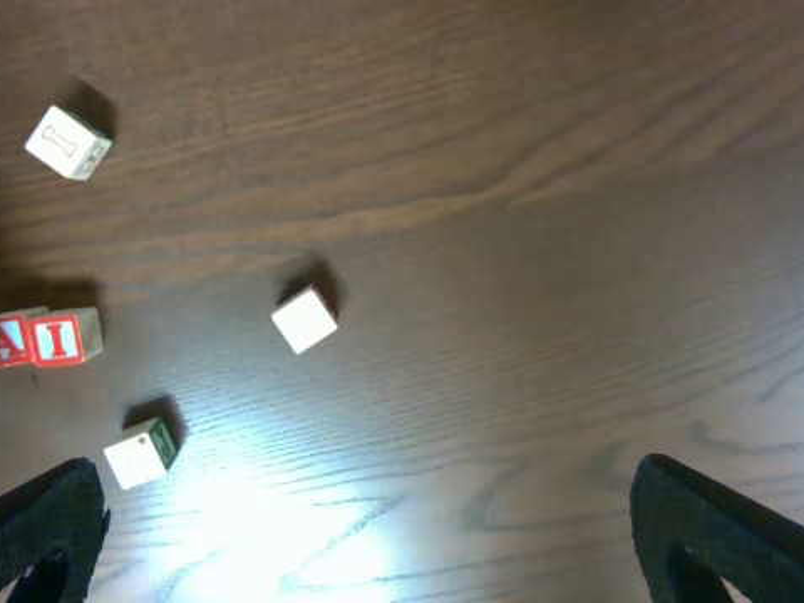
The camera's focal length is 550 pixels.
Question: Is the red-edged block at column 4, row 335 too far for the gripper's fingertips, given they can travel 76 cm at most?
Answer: Nope

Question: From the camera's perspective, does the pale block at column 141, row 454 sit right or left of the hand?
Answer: Left

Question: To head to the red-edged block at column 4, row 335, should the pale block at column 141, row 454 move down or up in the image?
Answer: Up

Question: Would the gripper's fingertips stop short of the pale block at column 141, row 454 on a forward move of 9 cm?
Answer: Yep

